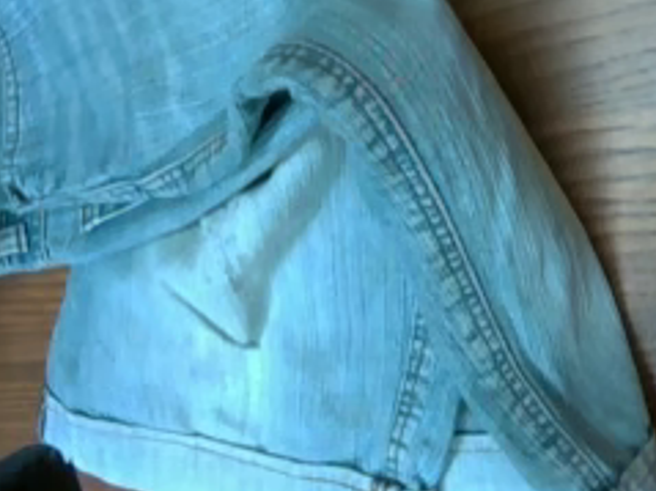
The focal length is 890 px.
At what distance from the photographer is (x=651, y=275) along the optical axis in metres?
0.310

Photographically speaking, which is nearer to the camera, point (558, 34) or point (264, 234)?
point (558, 34)

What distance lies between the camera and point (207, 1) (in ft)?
1.070

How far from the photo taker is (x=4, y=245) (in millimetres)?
422

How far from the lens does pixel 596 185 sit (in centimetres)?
31.3

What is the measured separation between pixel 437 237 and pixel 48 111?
192mm

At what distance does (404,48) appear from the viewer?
272 mm

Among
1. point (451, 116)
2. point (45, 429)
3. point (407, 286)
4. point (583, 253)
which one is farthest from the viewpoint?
point (45, 429)

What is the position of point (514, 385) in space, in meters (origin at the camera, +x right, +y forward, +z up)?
(0.060, 0.282, -0.044)

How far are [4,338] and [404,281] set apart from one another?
0.720 feet

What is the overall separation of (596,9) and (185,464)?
259 mm

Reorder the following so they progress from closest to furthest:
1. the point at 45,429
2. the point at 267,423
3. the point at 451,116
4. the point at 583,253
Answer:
the point at 451,116, the point at 583,253, the point at 267,423, the point at 45,429

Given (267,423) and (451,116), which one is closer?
(451,116)

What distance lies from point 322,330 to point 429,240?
0.350ft

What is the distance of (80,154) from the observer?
38.4 centimetres

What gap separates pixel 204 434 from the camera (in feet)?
1.313

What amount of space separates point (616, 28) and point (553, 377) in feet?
0.404

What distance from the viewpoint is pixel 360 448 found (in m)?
0.368

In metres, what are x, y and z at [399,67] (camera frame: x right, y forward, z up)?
(0.022, 0.269, 0.055)

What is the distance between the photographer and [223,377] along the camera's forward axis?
38.9 centimetres

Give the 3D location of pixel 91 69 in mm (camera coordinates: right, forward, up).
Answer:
(-91, 365, 70)

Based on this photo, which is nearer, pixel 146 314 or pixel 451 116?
pixel 451 116

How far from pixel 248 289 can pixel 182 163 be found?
57 millimetres
